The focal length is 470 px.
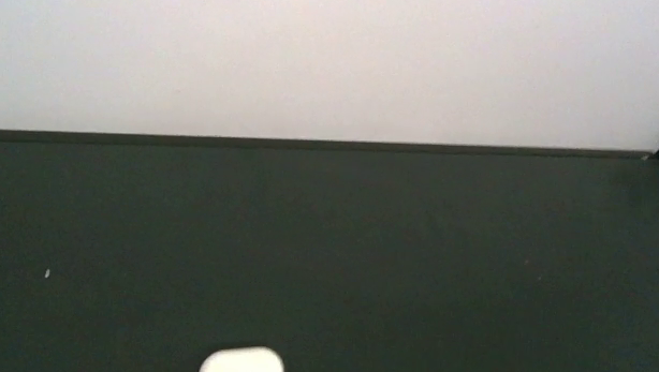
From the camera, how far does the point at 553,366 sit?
466mm

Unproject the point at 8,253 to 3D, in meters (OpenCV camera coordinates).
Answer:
(-0.297, 0.062, 0.425)

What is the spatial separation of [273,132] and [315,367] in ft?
1.05

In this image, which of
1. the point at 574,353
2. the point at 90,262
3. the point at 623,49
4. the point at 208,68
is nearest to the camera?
the point at 90,262

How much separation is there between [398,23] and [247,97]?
20.5 centimetres

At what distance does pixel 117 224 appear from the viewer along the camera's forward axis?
47.3 cm

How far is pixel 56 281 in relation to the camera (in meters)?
0.42

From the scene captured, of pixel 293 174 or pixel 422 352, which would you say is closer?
pixel 422 352

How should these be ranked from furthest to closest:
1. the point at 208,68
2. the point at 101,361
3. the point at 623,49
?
the point at 623,49
the point at 208,68
the point at 101,361

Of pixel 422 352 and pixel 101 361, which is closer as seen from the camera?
pixel 101 361

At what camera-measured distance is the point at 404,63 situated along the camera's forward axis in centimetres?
59.0

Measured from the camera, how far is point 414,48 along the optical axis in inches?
22.70

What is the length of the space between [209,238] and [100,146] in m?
0.19

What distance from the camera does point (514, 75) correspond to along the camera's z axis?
0.64 metres

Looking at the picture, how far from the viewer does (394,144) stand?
0.67 m

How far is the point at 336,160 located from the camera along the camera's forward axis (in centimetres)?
61.4

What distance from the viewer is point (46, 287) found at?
411 millimetres

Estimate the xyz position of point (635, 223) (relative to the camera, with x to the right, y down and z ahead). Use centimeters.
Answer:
(42.7, 5.2, 65.6)

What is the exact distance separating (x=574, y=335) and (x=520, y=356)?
79 mm

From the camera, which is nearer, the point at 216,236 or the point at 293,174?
the point at 216,236

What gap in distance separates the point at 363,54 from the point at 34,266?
1.363 ft

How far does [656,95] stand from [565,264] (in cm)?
36.6

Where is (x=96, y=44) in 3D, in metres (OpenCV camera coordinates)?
(-0.252, -0.153, 0.491)
